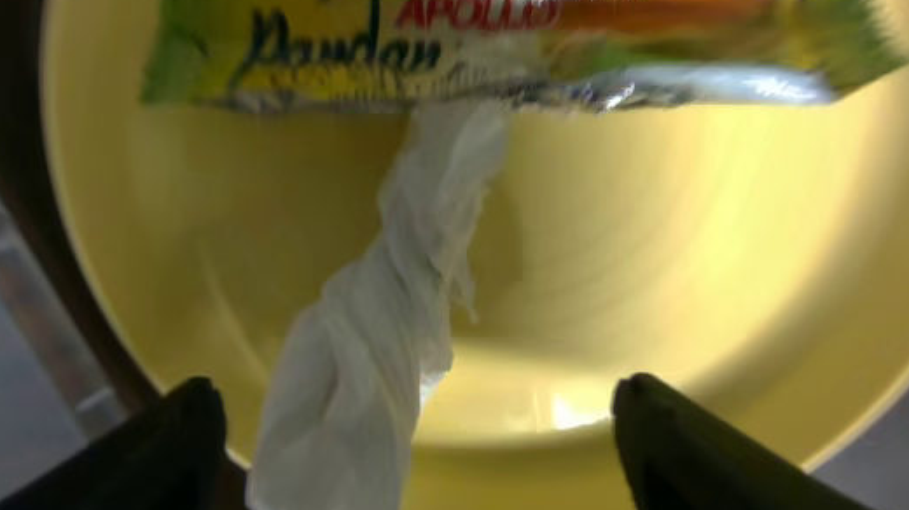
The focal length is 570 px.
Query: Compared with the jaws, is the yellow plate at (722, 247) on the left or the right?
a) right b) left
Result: a)
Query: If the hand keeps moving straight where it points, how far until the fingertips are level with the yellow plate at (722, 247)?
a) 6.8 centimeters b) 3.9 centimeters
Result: b)
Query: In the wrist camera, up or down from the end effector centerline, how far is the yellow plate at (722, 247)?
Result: Up 0.8 centimeters.
